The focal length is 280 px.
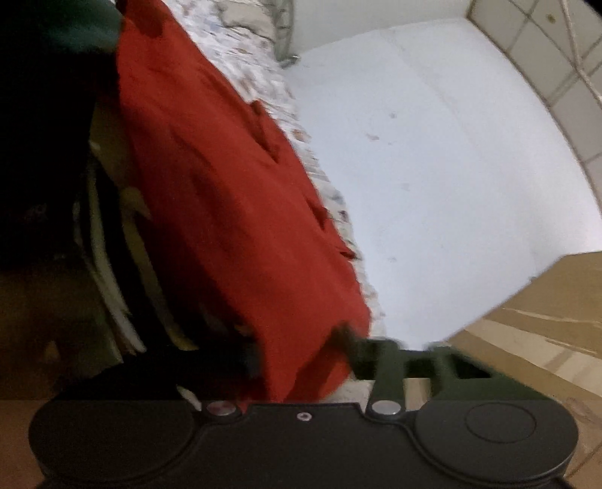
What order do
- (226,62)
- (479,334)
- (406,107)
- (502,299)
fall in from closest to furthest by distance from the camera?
(226,62)
(479,334)
(502,299)
(406,107)

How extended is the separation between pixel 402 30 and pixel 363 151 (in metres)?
1.362

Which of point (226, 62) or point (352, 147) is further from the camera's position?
point (352, 147)

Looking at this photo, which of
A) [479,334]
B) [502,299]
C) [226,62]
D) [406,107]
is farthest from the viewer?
[406,107]

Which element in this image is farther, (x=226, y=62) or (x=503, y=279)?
(x=503, y=279)

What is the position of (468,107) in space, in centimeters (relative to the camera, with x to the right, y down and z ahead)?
(123.2, -113.1, 161.5)

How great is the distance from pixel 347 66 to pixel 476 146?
1116 millimetres

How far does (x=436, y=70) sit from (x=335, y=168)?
4.050 feet

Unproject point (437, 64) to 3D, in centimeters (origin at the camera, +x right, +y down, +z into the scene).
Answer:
(106.1, -155.5, 166.4)

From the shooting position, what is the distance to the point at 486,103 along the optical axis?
5.237 ft

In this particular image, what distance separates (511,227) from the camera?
5.031 feet

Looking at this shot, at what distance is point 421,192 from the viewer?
1.640m

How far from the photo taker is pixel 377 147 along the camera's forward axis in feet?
5.560

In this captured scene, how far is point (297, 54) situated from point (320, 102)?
534mm

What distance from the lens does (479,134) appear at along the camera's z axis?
5.238 ft

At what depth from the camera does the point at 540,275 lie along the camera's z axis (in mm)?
1450

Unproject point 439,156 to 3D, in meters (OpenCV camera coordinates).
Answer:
(0.902, -0.682, 1.634)

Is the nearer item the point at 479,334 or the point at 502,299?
the point at 479,334

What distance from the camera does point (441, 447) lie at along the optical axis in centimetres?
4.0

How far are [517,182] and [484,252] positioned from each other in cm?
62.7

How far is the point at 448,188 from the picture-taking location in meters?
1.615

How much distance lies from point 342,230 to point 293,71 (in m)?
1.683

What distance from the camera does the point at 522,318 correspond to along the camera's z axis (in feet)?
3.690
